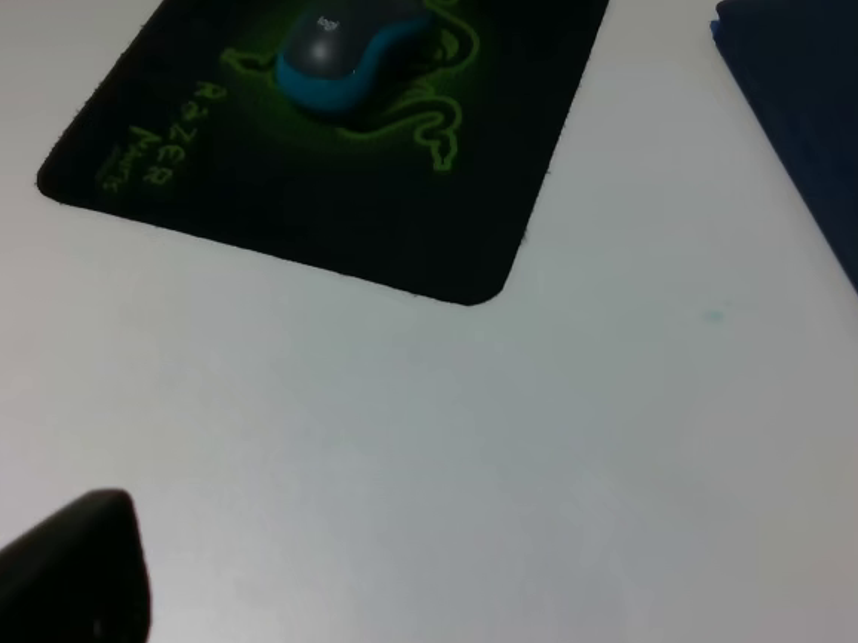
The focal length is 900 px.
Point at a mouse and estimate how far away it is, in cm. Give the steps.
Position in the image: (340, 43)
Endpoints: (306, 9), (379, 72)
Apparent size = √((379 - 306)² + (72 - 9)²) = 96 px
True size ≈ 5.0 cm
Distance from the camera = focal length × true size / apparent size = 900 × 5.0 / 96 = 46.9 cm
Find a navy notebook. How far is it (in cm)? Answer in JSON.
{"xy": [837, 58], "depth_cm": 46.1}
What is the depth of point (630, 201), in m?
0.436
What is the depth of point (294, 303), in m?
0.414
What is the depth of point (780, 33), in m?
0.472
